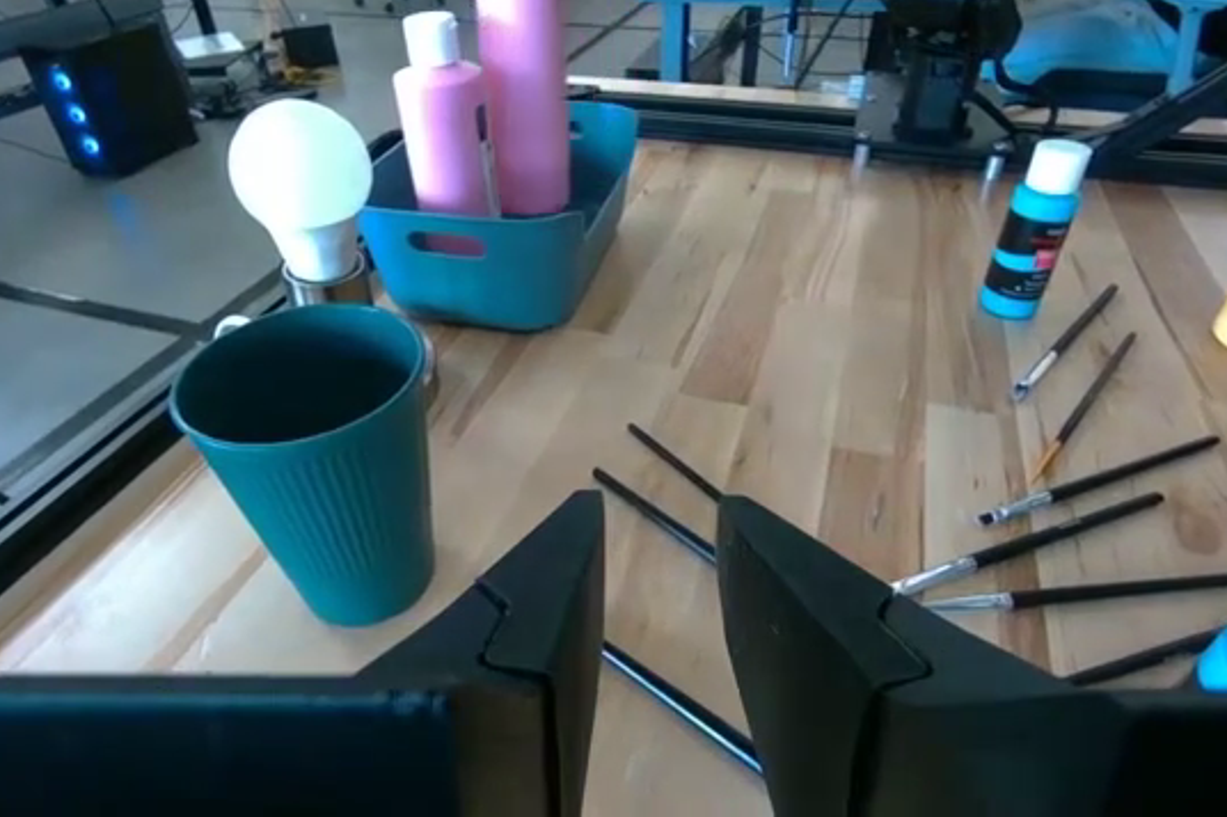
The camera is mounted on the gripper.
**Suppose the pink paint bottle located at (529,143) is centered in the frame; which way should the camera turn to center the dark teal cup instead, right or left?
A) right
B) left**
B

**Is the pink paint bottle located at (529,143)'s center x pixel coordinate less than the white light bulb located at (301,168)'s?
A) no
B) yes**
A

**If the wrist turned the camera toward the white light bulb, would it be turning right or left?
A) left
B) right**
A

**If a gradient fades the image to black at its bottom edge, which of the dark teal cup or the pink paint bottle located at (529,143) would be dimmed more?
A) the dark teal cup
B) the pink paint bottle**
A

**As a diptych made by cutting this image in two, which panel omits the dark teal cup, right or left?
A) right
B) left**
A

